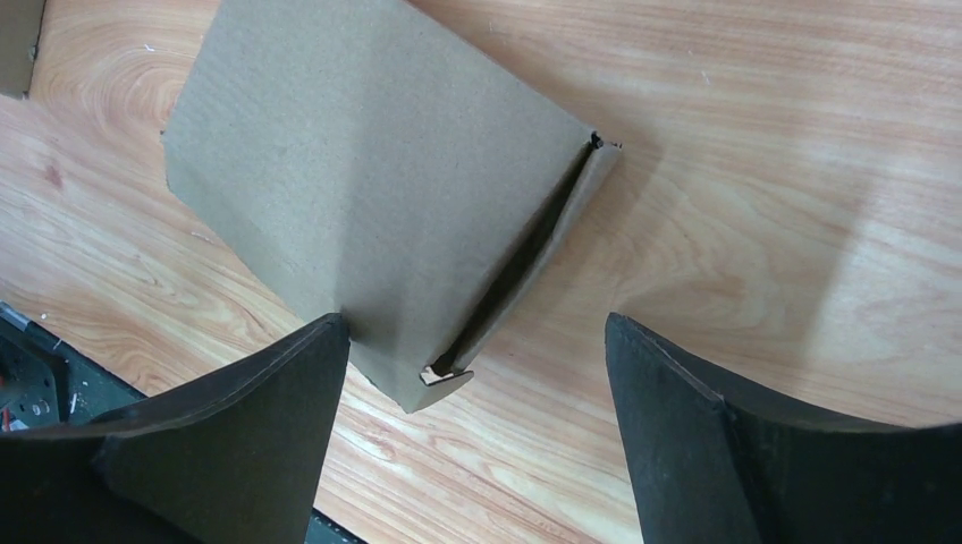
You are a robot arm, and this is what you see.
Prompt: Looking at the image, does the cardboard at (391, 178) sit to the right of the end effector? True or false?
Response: False

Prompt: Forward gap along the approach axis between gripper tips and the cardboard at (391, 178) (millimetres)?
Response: I'd say 23 millimetres.

